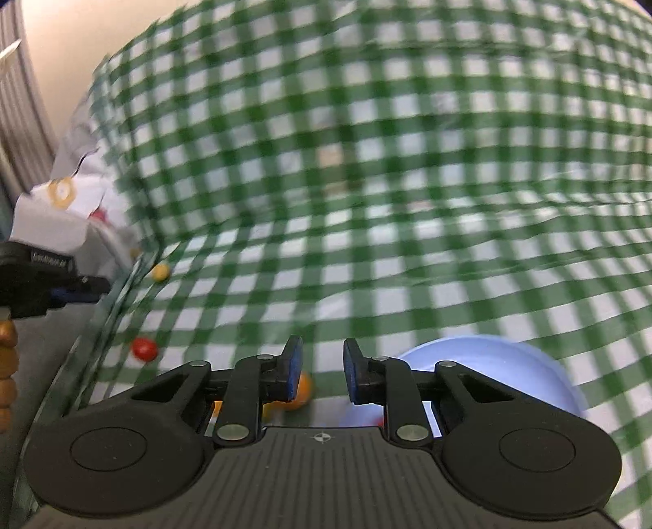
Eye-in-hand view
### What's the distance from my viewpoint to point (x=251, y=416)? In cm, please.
6.4 cm

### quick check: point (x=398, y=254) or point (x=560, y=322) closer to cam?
Point (x=560, y=322)

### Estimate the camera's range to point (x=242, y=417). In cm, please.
6.3 cm

